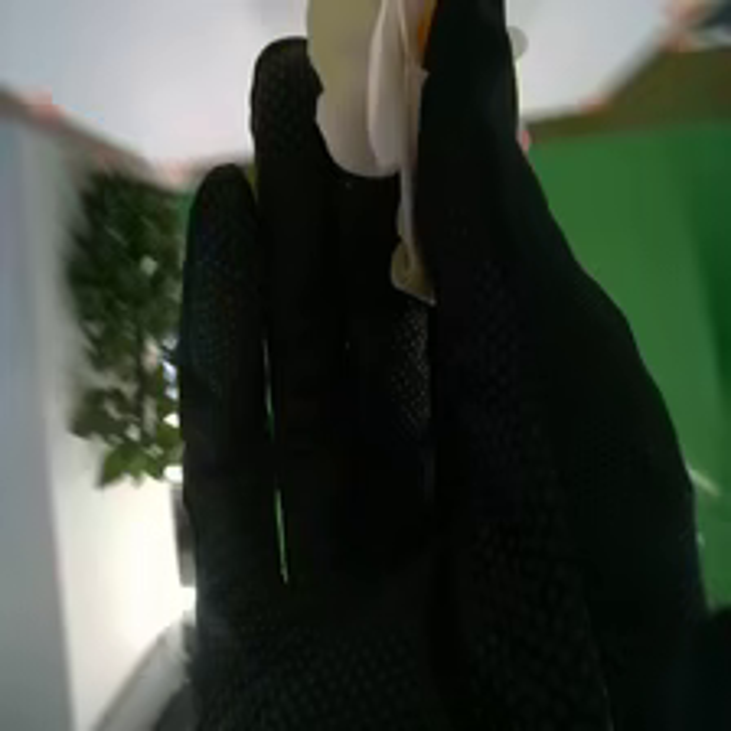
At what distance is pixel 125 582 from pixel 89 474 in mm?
590

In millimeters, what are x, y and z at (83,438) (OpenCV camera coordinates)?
(-1858, 278, 2375)

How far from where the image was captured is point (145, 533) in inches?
113.65

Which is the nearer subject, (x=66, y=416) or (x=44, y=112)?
(x=44, y=112)

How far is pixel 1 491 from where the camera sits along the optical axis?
7.128ft

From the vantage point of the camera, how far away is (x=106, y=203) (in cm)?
232.1

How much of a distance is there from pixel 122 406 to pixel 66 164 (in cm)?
91.0

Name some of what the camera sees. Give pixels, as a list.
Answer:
- pale flower [347,99]

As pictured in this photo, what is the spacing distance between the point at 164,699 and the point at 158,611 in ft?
1.505

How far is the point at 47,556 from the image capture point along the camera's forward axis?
2.230 metres

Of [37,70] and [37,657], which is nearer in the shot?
[37,70]

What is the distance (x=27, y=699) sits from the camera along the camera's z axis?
2.262 m

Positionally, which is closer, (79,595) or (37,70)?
(37,70)

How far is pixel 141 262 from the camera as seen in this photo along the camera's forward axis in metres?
2.393

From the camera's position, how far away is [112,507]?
2.582m

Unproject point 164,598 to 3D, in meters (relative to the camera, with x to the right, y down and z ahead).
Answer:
(-1.740, 1.131, 3.118)

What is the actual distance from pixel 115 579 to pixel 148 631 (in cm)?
50.2

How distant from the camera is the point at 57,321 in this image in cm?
224.0
